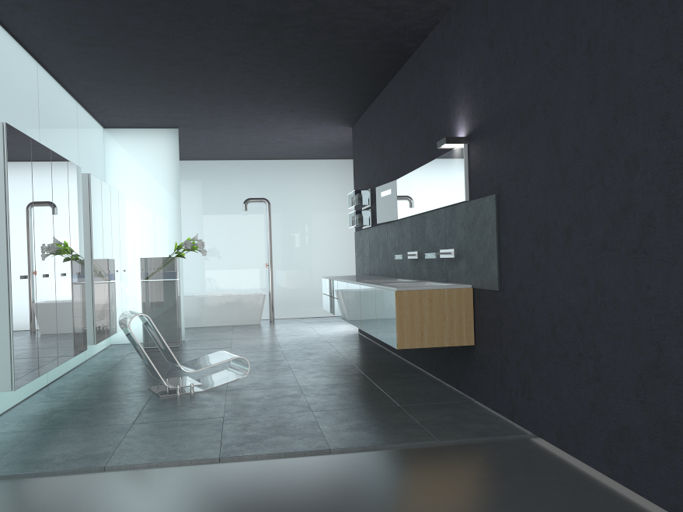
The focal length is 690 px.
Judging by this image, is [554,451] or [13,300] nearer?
[554,451]

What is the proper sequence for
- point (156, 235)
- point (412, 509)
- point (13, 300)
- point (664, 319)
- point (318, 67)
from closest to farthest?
point (664, 319) → point (412, 509) → point (13, 300) → point (318, 67) → point (156, 235)

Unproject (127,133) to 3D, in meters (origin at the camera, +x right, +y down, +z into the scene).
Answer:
(-3.75, -2.14, 12.14)

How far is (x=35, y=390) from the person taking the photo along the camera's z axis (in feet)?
25.0

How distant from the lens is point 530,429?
5.17 m

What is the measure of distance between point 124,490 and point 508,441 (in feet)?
8.77

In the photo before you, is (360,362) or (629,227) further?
(360,362)

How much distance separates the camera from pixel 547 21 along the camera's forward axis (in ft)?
15.4

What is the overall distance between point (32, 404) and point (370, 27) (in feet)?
17.0

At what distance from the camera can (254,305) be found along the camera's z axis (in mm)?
15061

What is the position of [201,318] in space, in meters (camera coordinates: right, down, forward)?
(-3.01, 1.34, 14.90)

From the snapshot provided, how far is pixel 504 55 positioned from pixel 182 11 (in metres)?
3.16

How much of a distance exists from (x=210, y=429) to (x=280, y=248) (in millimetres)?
10816

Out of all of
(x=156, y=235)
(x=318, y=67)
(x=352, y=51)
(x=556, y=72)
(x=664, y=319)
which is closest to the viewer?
(x=664, y=319)

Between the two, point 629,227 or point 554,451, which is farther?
point 554,451

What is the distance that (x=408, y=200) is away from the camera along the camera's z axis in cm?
853

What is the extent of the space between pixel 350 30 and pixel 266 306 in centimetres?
981

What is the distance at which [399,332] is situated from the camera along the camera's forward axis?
245 inches

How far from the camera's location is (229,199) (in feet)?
53.1

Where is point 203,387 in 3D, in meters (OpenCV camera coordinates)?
(-1.48, 1.42, 7.46)

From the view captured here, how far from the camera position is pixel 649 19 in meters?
3.54

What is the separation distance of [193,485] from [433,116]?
15.5 ft

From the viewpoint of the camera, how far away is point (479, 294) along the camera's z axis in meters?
6.20
